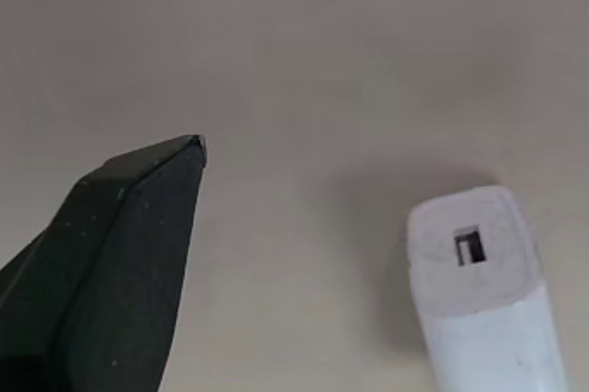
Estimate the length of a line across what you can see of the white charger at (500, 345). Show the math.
Real size: about 2.3 cm
Edges: (433, 364), (554, 330)
Size in pixels = sqrt((554 - 433)^2 + (364 - 330)^2) = 126 px
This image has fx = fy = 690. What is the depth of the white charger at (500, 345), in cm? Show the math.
Depth = focal length * real size / size in pixels = 690 * 2.3 / 126 = 12.6 cm
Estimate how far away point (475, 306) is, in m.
0.12
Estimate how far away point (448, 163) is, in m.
0.14
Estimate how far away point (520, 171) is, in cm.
14.3
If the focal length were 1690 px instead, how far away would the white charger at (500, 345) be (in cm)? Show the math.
Depth = focal length * real size / size in pixels = 1690 * 2.3 / 126 = 30.8 cm
